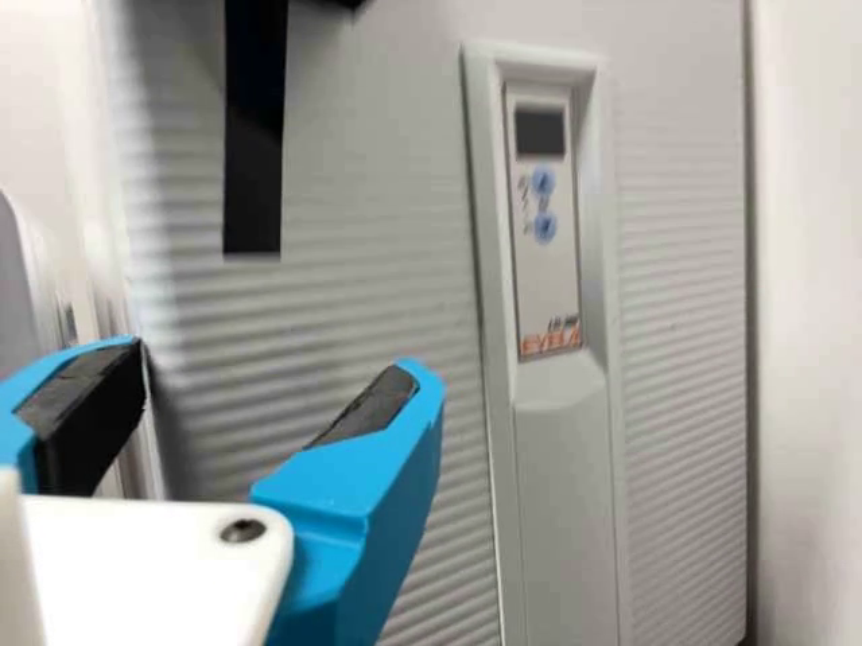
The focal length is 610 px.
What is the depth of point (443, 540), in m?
0.253
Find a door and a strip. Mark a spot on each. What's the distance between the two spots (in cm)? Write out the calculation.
Door: pixel (362, 295), depth ≈ 22.6 cm
Strip: pixel (252, 150), depth ≈ 20.3 cm
Offset in the image plane ≈ 5.8 cm
Depth offset = 22.6 − 20.3 = 2.3 cm
Total distance = √(offset in the image plane² + depth offset²) = √(5.8² + 2.3²) = 6.2 cm
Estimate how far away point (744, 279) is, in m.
0.342
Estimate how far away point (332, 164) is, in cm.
21.7
